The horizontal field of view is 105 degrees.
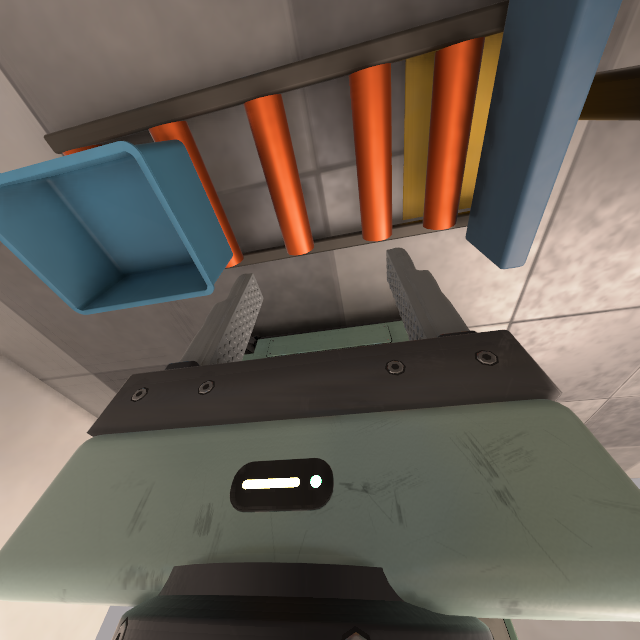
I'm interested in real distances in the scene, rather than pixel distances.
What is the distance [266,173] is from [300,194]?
65 millimetres

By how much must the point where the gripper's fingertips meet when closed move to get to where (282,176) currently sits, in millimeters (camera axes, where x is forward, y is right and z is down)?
(256, -63, -213)

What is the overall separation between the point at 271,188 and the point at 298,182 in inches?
1.91

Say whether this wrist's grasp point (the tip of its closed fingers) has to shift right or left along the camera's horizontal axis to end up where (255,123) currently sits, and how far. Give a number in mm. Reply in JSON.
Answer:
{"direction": "left", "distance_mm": 97}

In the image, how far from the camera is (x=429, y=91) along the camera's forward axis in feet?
1.37

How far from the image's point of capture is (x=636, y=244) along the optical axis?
22.92 inches

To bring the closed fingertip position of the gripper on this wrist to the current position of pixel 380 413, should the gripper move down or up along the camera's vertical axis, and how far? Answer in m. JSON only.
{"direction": "down", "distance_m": 0.047}

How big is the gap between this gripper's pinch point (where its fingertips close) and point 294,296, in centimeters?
55.4

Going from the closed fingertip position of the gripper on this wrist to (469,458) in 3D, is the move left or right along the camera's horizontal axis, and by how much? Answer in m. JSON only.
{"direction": "right", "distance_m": 0.025}

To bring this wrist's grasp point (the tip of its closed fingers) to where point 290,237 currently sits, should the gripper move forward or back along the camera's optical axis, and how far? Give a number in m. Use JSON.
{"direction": "forward", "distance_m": 0.322}

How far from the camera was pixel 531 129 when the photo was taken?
303 millimetres

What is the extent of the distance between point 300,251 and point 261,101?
0.23 metres

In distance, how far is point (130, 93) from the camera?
1.409 ft

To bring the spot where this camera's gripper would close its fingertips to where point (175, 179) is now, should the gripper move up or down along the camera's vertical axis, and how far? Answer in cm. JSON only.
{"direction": "up", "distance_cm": 17.1}

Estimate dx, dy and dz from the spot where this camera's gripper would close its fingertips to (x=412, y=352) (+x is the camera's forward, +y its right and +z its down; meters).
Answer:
(-0.088, 0.023, 0.036)

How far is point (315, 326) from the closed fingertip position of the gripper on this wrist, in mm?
621

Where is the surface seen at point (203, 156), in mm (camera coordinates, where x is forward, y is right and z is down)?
(487, -234, -328)

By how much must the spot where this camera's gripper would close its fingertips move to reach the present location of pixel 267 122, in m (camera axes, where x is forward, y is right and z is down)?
(0.211, -0.078, -0.266)

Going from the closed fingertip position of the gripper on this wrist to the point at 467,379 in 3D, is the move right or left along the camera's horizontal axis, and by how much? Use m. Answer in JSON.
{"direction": "right", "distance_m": 0.032}

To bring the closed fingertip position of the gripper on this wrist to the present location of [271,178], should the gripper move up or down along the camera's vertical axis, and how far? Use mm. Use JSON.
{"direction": "up", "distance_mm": 212}
